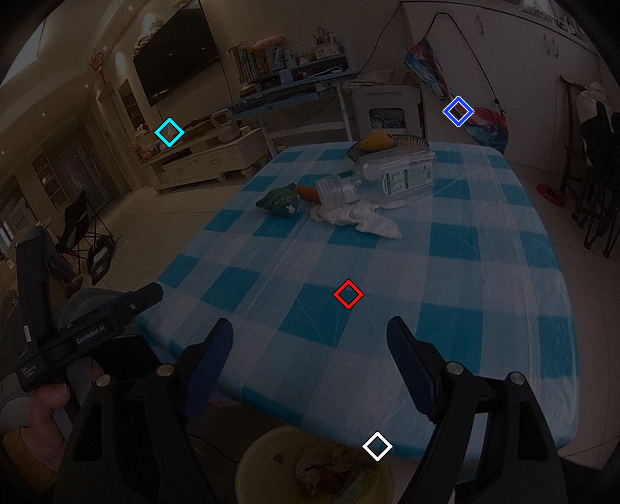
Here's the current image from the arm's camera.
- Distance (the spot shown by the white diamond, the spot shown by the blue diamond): 1235 millimetres.
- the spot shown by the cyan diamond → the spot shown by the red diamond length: 2410 millimetres.
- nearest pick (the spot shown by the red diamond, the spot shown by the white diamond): The spot shown by the white diamond.
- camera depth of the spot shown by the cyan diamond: 1740 millimetres.
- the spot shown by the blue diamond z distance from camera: 786 millimetres.
